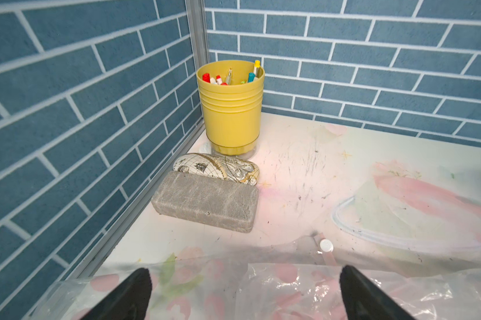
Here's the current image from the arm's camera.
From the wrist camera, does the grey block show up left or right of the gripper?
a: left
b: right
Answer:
a
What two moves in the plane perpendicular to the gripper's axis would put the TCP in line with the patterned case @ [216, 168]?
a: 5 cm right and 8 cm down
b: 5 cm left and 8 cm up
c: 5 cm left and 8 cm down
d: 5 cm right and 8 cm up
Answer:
c
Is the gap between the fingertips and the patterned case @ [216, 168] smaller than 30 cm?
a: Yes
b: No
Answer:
a
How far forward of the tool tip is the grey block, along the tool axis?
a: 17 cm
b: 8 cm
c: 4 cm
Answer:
a
